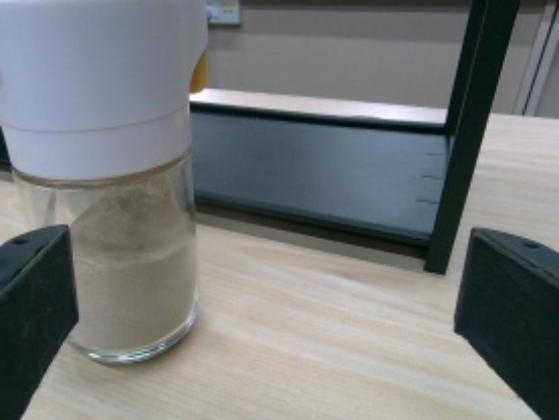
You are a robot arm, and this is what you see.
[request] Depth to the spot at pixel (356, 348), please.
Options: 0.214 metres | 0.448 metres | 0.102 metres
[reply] 0.214 metres
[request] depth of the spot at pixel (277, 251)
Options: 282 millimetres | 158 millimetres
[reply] 282 millimetres
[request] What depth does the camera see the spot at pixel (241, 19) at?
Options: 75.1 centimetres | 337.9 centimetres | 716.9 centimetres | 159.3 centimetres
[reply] 159.3 centimetres
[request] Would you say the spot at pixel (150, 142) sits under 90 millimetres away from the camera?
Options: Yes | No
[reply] No
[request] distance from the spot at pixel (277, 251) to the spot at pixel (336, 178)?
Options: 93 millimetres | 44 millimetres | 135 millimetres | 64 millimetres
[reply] 93 millimetres
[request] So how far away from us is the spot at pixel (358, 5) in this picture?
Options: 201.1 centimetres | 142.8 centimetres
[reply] 142.8 centimetres
